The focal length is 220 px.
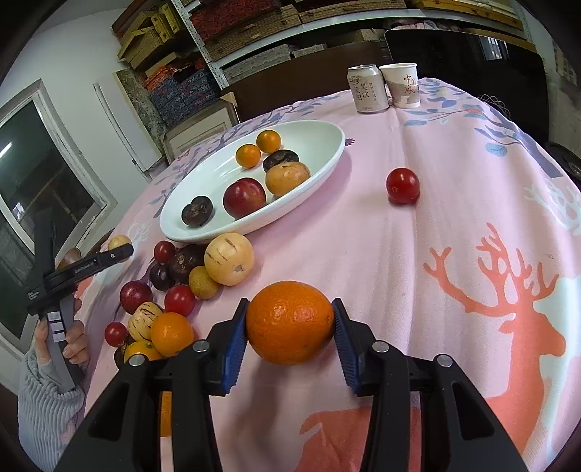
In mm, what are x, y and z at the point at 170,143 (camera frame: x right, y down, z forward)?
(-840, -725, 1259)

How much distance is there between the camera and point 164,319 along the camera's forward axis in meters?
0.145

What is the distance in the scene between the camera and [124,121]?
1003mm

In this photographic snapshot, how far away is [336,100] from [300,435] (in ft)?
1.916

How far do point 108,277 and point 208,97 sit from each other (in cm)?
132.1

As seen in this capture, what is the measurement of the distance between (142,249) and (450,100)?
23.64 inches

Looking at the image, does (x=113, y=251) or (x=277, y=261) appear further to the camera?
(x=113, y=251)

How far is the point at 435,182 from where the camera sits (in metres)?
0.164

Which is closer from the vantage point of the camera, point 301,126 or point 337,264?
point 337,264

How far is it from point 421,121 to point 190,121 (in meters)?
1.387

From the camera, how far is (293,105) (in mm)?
519

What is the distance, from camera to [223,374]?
6.4cm

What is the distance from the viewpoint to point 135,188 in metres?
1.186

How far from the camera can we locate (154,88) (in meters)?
1.064

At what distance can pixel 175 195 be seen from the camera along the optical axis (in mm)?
301

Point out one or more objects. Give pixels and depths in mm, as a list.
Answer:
- single red tomato [402,184]: 157 mm
- plate [319,134]: 279 mm
- drink can [367,88]: 296 mm
- paper cup [402,85]: 274 mm
- tan fruit [286,178]: 198 mm
- red plum [244,197]: 194 mm

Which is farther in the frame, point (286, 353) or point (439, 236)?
point (439, 236)

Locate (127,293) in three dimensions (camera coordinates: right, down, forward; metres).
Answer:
(-0.172, 0.048, 0.184)
